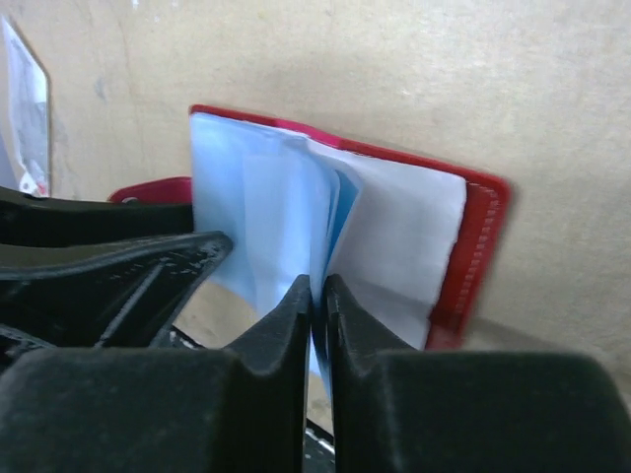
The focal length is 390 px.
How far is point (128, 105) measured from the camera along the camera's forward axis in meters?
0.249

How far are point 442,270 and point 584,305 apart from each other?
1.67 inches

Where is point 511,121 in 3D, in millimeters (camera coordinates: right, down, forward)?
(53, -34, 108)

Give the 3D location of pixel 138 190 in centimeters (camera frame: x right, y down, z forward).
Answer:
(-9.7, -2.7, 20.3)

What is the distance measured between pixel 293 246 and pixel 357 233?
2.7cm

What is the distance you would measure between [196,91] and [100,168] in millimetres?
165

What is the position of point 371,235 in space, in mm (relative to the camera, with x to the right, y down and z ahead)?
(18, -2, 145)

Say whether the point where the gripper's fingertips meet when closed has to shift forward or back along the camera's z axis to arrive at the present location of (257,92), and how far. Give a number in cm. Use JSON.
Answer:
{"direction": "forward", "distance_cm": 2.0}

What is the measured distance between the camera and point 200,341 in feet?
0.951

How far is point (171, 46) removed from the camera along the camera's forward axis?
200 mm

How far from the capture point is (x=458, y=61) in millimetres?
112

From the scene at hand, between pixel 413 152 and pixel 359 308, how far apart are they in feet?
0.191

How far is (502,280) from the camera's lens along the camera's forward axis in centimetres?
12.4

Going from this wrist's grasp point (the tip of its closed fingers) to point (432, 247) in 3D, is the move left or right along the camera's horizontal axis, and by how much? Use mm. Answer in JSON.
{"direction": "right", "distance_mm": 39}

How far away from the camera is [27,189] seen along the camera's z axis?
0.456 meters

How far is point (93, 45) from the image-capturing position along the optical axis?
255 mm

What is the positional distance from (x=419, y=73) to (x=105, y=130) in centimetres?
25.4

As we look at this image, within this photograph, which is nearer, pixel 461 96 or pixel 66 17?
pixel 461 96

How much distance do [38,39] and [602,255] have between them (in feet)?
1.338

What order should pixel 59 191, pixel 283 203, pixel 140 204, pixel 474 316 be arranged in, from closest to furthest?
pixel 474 316 → pixel 283 203 → pixel 140 204 → pixel 59 191

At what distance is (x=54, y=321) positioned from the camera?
0.493ft

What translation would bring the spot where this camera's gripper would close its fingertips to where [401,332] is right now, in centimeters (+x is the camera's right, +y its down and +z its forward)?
(3.3, 2.0, 0.3)

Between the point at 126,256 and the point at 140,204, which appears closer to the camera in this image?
the point at 126,256

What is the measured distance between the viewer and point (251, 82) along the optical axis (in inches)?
6.68

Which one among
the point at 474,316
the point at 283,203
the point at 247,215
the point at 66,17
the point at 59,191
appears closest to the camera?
the point at 474,316

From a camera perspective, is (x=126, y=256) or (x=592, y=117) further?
(x=126, y=256)

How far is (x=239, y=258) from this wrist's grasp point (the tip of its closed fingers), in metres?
0.062
